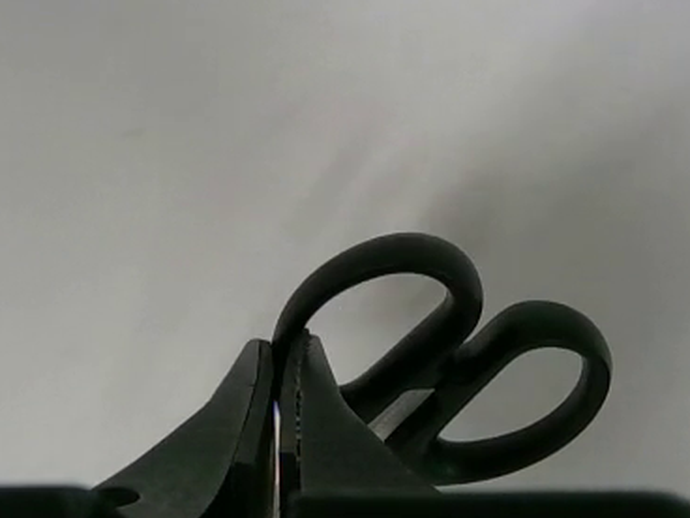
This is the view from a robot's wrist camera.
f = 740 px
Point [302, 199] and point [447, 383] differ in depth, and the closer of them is point [447, 383].
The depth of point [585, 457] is 22.0 cm.
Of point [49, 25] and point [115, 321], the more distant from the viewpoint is point [115, 321].
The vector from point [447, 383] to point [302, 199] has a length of 7.6 cm.
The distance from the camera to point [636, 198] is 18.4 cm.
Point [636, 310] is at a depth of 19.6 cm.
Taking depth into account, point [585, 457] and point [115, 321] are 15.2 cm apart.
